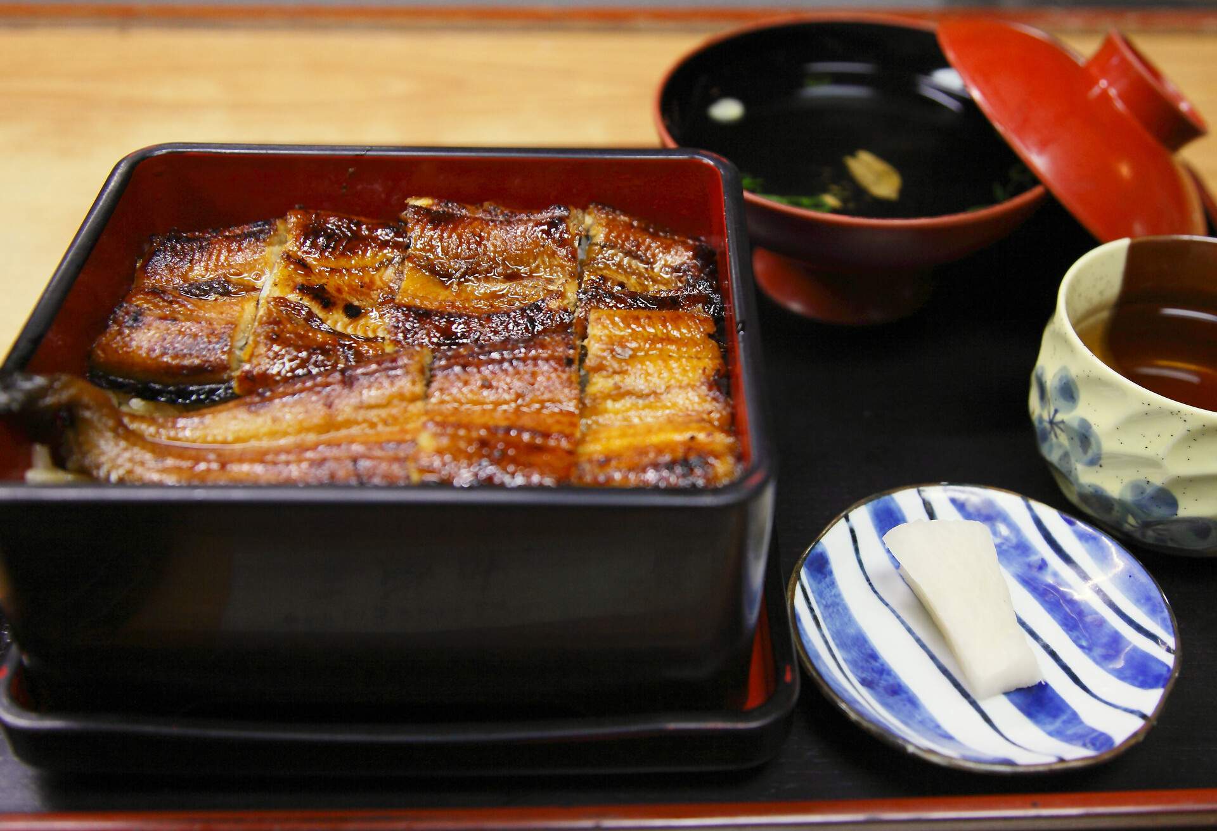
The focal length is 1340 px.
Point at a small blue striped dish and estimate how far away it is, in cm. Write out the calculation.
Position in the image: (1050, 605)
Endpoints: (788, 598), (1178, 671)
Apparent size = sqrt((1178 - 788)^2 + (671 - 598)^2) = 397 px
Actual size ≈ 8.8 cm
Depth = focal length * actual size / apparent size = 1340 * 8.8 / 397 = 29.7 cm
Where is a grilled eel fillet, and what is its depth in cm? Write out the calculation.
Position in the image: (473, 339)
Endpoints: (60, 384), (712, 339)
Apparent size = sqrt((712 - 60)^2 + (384 - 339)^2) = 654 px
Actual size ≈ 14.0 cm
Depth = focal length * actual size / apparent size = 1340 * 14.0 / 654 = 28.7 cm
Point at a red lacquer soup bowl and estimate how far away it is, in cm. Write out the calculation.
Position in the image: (826, 123)
Endpoints: (691, 54), (980, 247)
Apparent size = sqrt((980 - 691)^2 + (247 - 54)^2) = 348 px
Actual size ≈ 10.6 cm
Depth = focal length * actual size / apparent size = 1340 * 10.6 / 348 = 40.8 cm
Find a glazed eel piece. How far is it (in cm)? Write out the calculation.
Position in the image: (240, 430)
Endpoints: (6, 408), (419, 422)
Apparent size = sqrt((419 - 6)^2 + (422 - 408)^2) = 413 px
Actual size ≈ 8.2 cm
Depth = focal length * actual size / apparent size = 1340 * 8.2 / 413 = 26.6 cm
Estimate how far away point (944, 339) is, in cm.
38.5
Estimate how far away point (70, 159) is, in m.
0.443
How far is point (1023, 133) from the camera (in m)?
0.353
